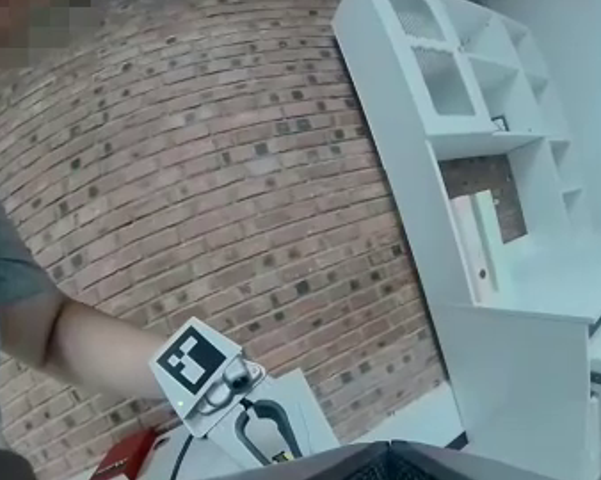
Operator: With pixel (482, 128) as zero, what's the depth of pixel (432, 374)?
Robot: about 19 cm
Operator: Depth check: which is nearer the camera, pixel (185, 475) or pixel (176, 324)?
Robot: pixel (185, 475)
Operator: Give the depth of pixel (464, 393) relative to the camera.
Robot: about 78 cm
